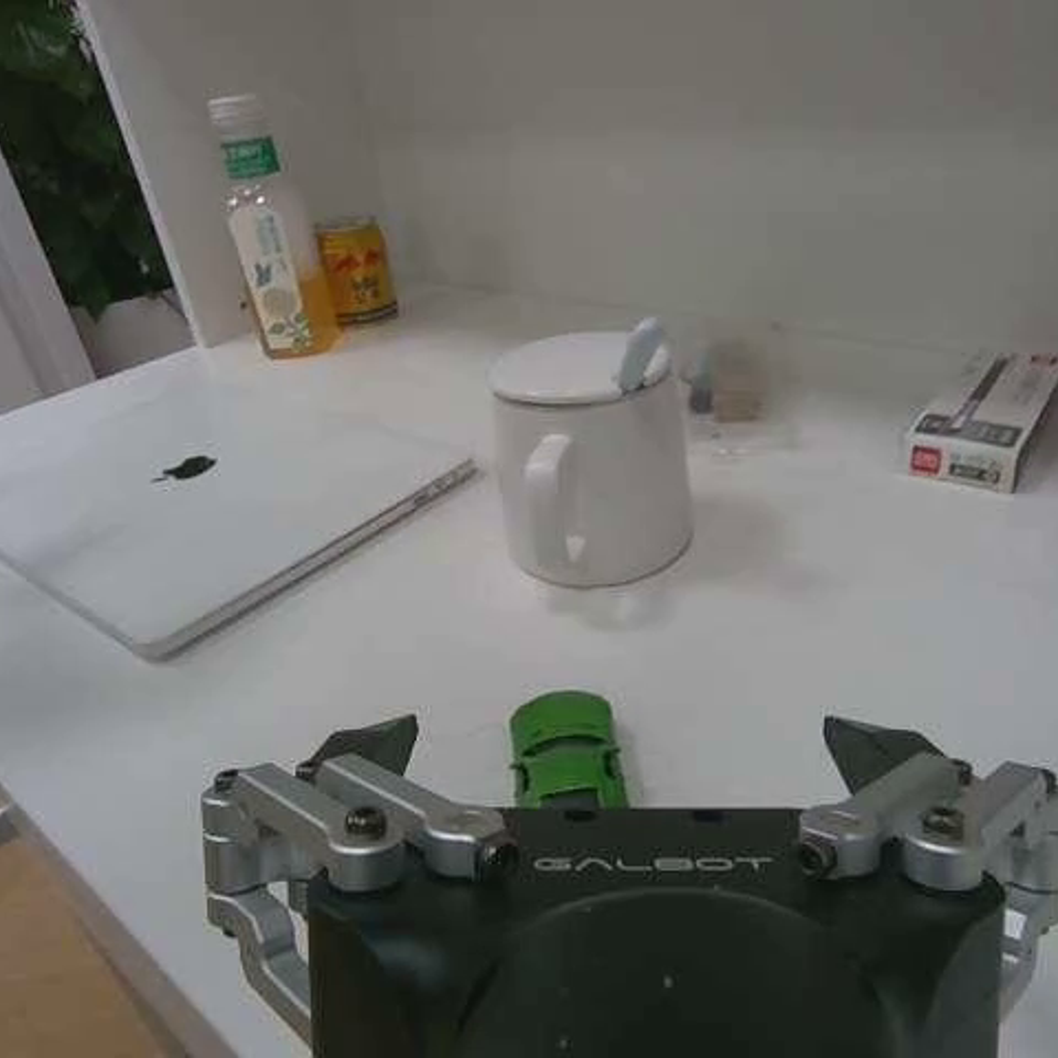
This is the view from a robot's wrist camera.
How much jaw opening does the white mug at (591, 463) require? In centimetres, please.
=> 8.6 centimetres
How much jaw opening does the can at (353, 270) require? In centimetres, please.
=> 5.8 centimetres
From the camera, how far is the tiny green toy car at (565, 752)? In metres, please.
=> 0.273 metres
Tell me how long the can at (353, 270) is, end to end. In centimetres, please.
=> 8.9 centimetres
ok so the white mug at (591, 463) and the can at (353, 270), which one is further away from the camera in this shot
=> the can
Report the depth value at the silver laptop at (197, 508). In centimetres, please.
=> 47.7 centimetres
